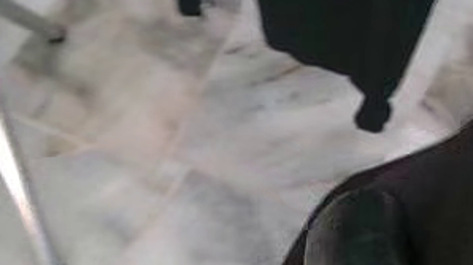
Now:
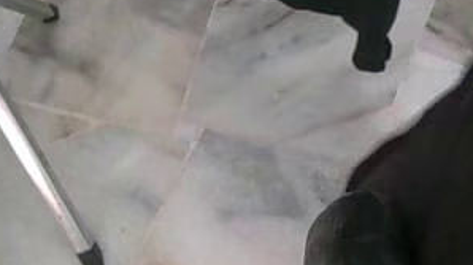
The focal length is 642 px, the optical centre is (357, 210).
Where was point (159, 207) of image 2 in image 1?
[134, 239]
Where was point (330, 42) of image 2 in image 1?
[328, 103]
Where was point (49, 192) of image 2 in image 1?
[26, 208]
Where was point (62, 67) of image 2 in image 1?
[60, 88]
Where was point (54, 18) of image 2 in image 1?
[60, 39]
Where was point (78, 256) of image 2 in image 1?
out of view
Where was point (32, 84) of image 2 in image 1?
[28, 100]
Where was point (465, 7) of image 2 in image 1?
[459, 90]
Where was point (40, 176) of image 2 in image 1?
[21, 193]
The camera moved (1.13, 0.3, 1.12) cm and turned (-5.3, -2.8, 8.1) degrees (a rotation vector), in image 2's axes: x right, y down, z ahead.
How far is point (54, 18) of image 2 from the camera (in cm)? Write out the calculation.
Same point in image 1: (60, 39)
Lens distortion: small
Without the rotation = (60, 39) rotated by (5.3, 2.8, -8.1) degrees = (65, 21)
Shift in x = 65 - 54 = 11 px
Pixels from centre = 65 - 357 = -292 px
Depth = (focal length · move right - pixels from centre · move ahead) / shift = (642 · 1.13 - (-292) · 1.12) / 11 = (725.46 - (-327.04)) / 11 = 1052.5 / 11 = 95.7 cm
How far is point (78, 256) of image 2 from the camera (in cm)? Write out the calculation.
Same point in image 1: out of view, so can't triangulate
Estimated depth ≈ 76.1 cm
